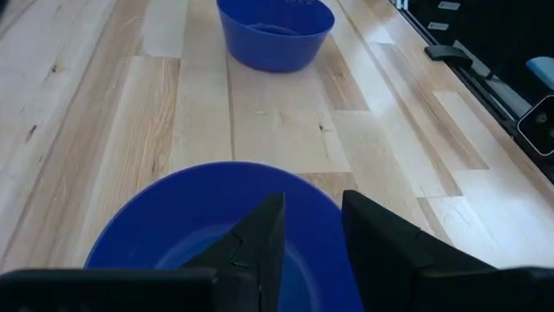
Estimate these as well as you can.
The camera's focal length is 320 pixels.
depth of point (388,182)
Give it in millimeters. 241
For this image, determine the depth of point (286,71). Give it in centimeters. 32.0
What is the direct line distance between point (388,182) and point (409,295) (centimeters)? 18.9
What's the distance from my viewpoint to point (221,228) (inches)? 7.5
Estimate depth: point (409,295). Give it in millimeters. 61
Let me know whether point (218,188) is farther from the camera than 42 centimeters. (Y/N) N
